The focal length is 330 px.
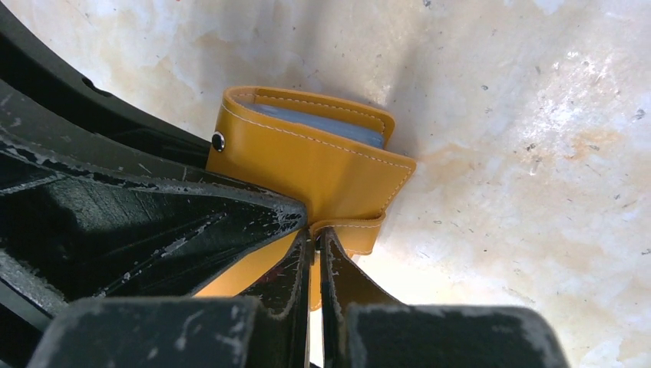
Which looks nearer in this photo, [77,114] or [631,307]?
[77,114]

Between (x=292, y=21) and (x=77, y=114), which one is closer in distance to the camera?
(x=77, y=114)

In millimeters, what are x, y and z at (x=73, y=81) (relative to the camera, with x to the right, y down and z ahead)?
(-76, -31, 98)

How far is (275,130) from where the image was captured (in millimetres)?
112

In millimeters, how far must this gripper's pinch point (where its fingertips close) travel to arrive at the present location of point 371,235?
26

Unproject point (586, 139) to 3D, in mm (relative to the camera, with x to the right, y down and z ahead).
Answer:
(91, -16, 115)

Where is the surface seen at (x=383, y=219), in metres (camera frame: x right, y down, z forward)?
(0.026, 0.015, 0.150)

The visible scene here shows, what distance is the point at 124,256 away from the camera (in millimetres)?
100

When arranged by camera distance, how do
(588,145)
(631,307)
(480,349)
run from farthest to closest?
(631,307) > (588,145) > (480,349)

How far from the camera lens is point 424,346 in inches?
1.21

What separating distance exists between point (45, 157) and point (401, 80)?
11.1cm

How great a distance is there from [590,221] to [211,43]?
0.570 ft

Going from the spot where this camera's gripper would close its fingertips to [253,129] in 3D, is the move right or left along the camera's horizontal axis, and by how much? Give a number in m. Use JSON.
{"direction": "left", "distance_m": 0.020}

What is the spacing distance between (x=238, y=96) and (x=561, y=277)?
15.2 cm

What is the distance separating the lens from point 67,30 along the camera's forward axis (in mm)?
174

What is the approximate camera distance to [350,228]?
14.7cm

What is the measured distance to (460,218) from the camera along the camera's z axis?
14.5 centimetres

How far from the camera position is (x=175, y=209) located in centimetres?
10.2

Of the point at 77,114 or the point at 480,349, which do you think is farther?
the point at 77,114

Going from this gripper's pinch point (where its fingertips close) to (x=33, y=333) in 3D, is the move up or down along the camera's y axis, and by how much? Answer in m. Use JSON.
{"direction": "down", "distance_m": 0.019}

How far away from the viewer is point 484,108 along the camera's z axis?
0.122m

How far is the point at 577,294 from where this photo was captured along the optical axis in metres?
0.142

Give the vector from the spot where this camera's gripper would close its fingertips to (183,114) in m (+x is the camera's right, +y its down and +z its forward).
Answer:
(-0.070, -0.058, 0.024)

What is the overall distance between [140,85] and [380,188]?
0.137 meters

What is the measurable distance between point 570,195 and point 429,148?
55mm

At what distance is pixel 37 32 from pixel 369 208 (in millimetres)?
206

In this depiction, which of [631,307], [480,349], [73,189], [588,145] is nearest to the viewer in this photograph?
[480,349]
